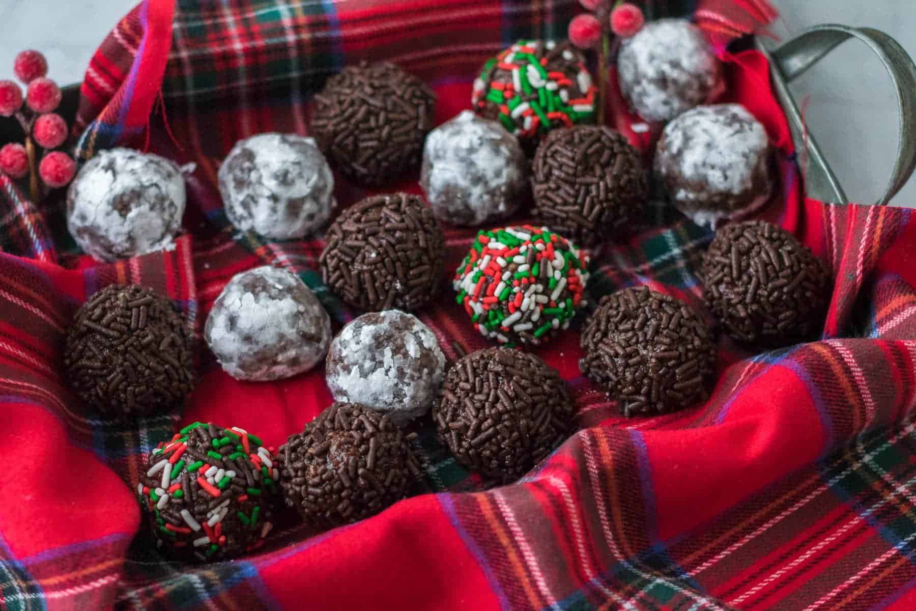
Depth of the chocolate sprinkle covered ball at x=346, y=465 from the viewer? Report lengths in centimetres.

29.7

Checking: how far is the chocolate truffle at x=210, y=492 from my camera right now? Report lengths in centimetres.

29.6

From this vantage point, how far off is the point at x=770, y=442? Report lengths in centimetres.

29.8

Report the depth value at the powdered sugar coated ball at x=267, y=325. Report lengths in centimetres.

32.9

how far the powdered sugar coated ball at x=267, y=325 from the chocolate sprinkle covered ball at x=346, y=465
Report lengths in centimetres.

5.0

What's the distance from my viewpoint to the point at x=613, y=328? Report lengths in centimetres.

32.8

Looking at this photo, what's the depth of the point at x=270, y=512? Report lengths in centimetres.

30.7

